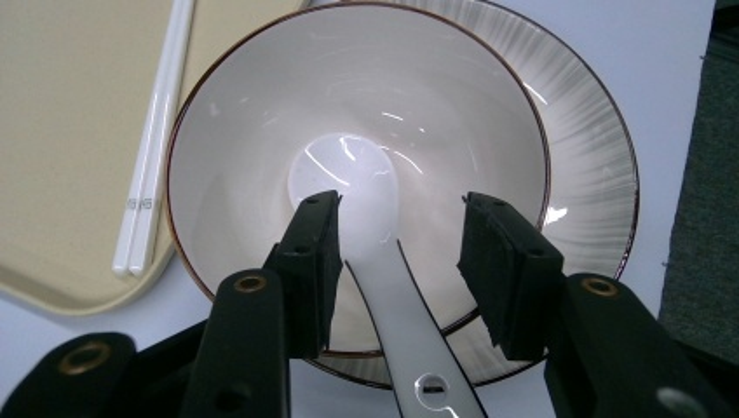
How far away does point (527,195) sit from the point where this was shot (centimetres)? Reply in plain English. In this image, the depth of point (527,195) is roughly 16.5 cm.
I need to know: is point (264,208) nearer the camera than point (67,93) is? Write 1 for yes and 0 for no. 1
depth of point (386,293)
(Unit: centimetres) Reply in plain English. Measured from the camera, point (386,293) is 11.5 cm away.
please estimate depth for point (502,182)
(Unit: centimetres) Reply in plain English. The camera is separated from point (502,182) by 17.8 cm.
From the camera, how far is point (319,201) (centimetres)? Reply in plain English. The distance between the lens and point (319,201) is 10.5 cm.
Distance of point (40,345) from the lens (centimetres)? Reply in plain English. Measured from the camera, point (40,345) is 19.1 cm away.
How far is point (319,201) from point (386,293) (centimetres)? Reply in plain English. Point (386,293) lies at a distance from point (319,201) of about 3.5 cm.
